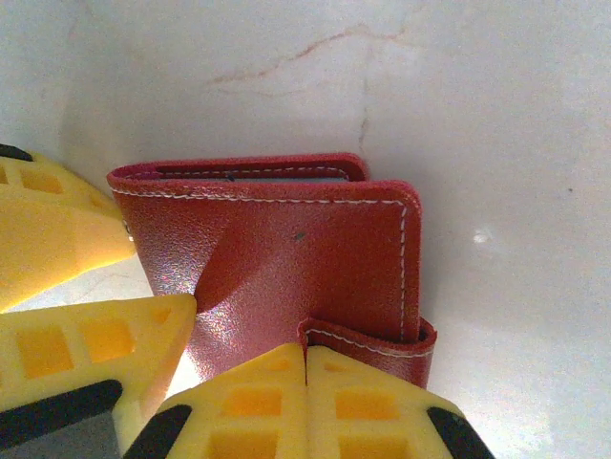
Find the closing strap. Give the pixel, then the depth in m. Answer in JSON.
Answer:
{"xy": [367, 338], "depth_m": 0.091}

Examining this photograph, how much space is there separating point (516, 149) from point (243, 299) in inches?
2.89

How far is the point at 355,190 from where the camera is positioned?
0.076 m

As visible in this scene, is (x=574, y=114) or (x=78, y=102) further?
(x=78, y=102)

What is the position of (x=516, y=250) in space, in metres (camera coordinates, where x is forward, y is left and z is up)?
(0.083, -0.048, -0.005)

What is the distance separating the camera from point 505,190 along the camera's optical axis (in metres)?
0.077

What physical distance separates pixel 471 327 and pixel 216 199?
0.073 metres

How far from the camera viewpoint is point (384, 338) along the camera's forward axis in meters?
0.092

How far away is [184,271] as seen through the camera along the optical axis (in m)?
0.105

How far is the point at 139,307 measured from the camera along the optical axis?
89mm

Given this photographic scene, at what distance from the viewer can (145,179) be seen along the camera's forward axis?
0.103 m

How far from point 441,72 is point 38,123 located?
11.5 cm

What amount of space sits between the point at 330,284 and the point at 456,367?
0.160 ft

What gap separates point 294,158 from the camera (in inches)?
3.50

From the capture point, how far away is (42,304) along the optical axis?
169 mm

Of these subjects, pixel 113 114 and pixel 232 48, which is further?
pixel 113 114

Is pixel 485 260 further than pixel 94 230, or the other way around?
pixel 94 230

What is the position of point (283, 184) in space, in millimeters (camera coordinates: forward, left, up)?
(82, 5, 10)
